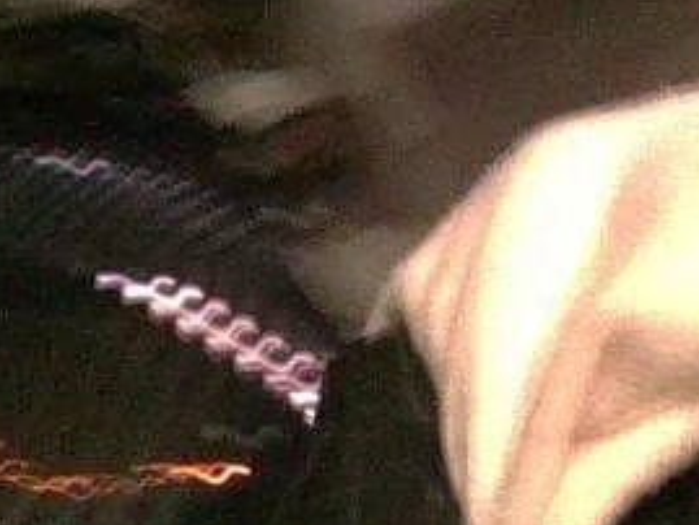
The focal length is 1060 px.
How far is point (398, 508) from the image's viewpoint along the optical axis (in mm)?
63

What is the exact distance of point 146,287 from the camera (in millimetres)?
476

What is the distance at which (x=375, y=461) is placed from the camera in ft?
0.21

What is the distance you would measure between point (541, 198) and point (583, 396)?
1.5 cm

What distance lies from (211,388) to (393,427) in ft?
1.30

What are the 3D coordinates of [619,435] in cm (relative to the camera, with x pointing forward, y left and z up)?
(6.4, -1.7, -1.1)

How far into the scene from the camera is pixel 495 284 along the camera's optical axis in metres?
0.07

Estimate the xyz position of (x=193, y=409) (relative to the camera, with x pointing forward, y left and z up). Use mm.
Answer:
(452, 66, -63)

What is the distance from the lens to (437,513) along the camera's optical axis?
63mm

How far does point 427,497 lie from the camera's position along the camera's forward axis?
63 mm

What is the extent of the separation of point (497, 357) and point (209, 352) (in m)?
0.41

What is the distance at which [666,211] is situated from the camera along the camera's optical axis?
0.229ft

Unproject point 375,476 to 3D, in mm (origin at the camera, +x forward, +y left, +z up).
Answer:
(64, -2, -13)

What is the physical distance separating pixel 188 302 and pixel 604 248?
41.6 centimetres

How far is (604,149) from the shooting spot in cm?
7.4

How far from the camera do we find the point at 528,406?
6.5cm
